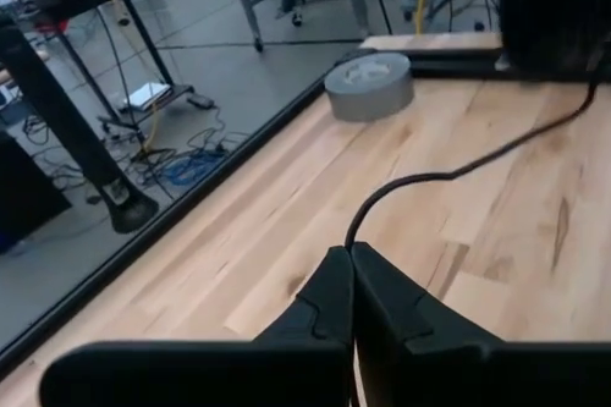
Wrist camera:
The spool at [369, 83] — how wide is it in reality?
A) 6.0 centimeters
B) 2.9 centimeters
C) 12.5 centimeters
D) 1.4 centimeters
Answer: C)
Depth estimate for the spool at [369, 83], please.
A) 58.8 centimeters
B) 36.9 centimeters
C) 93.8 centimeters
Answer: A)
